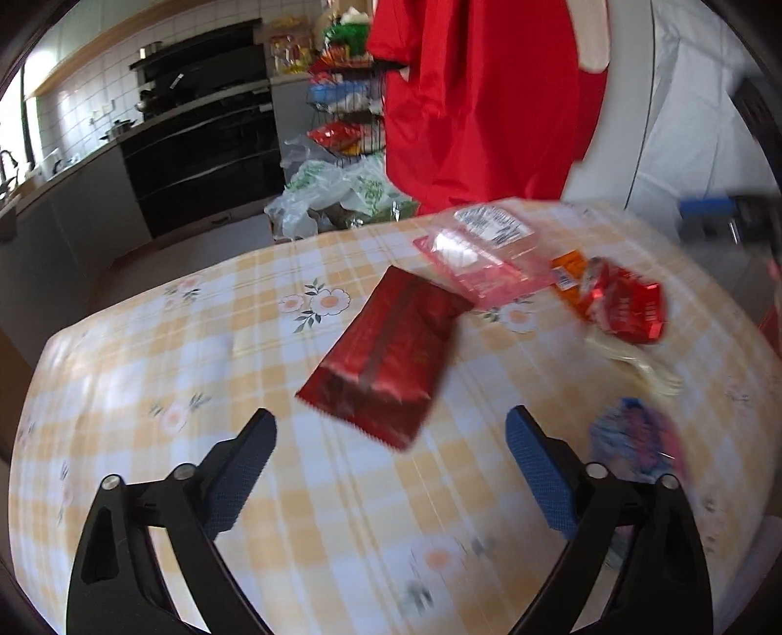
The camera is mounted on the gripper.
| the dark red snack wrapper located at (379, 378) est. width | 3.1 in |
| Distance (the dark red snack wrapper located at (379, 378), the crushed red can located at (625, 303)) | 9.8 in |
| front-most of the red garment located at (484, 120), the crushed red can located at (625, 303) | The crushed red can |
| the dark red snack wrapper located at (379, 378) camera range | 8.1 in |
